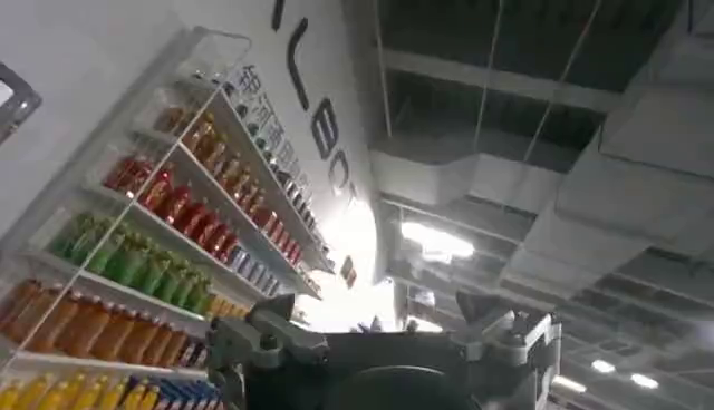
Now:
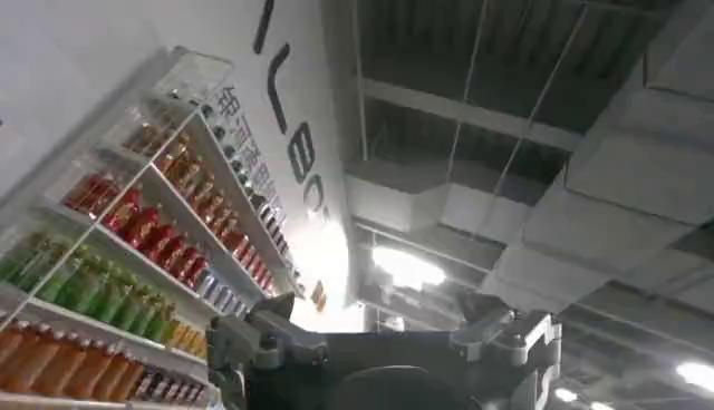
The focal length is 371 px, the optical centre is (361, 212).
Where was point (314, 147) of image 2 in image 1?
[337, 123]
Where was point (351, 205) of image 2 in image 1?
[377, 180]
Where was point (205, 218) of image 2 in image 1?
[234, 196]
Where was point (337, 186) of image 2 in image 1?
[362, 161]
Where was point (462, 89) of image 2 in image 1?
[488, 54]
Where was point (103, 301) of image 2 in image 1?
[145, 275]
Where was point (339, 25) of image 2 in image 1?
out of view
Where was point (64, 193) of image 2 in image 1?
[103, 174]
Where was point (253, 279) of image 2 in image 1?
[283, 254]
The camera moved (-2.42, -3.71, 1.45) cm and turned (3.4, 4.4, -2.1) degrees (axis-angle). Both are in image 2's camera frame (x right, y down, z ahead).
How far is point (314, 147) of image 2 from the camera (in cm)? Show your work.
Same point in image 1: (337, 123)
Lens distortion: small
Corrected for the turn = (337, 123) rotated by (-3.4, -4.4, 2.1) degrees = (312, 144)
Shift in y = 144 - 147 = -3 px, too small to triangulate
Estimated depth: about 373.8 cm
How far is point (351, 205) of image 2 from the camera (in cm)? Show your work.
Same point in image 1: (377, 180)
Lens distortion: small
Corrected for the turn = (377, 180) rotated by (-3.4, -4.4, 2.1) degrees = (349, 202)
Shift in y = 202 - 205 = -3 px, too small to triangulate
Estimated depth: about 550.5 cm
